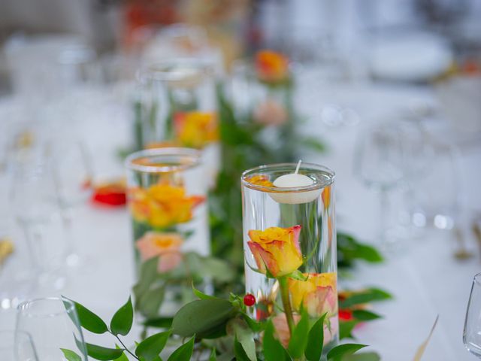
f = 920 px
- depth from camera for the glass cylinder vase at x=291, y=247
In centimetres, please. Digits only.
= 94.2
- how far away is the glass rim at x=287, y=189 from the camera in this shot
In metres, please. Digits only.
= 0.948
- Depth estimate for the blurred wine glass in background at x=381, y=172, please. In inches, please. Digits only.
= 55.3
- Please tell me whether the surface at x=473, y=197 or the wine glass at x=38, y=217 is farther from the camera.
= surface at x=473, y=197
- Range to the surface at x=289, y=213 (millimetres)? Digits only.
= 956
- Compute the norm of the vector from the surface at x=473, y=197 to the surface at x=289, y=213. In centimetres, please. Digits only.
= 68.2
